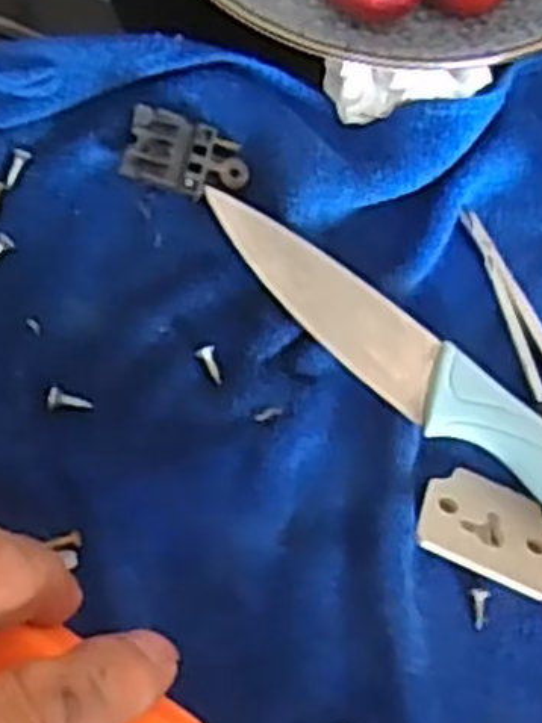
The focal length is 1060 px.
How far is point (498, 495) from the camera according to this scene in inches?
12.07

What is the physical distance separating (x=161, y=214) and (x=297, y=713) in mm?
149

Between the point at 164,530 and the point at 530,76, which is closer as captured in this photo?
the point at 164,530

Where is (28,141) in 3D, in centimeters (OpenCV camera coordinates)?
(-7.2, -6.5, 31.5)

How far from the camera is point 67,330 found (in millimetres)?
304

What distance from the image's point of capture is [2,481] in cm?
28.9

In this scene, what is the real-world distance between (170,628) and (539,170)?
0.581ft

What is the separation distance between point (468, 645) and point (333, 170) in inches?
5.58

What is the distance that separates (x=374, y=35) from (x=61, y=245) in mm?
114

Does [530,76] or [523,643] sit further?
[530,76]

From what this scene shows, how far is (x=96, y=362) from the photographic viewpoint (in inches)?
11.94

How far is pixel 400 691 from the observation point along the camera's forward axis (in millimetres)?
287

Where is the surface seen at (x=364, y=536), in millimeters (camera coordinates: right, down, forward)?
(26, 50, 299)

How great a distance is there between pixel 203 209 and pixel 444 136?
0.073m

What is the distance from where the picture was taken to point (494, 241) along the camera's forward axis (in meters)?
0.325

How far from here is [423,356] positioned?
30.0 cm

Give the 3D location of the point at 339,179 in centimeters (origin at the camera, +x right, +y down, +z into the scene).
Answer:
(2.0, -5.2, 31.0)

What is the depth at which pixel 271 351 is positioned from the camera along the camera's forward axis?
308 millimetres

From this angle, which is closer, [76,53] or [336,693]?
[336,693]

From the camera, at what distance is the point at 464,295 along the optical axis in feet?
1.055

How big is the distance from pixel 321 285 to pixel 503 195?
0.067 meters
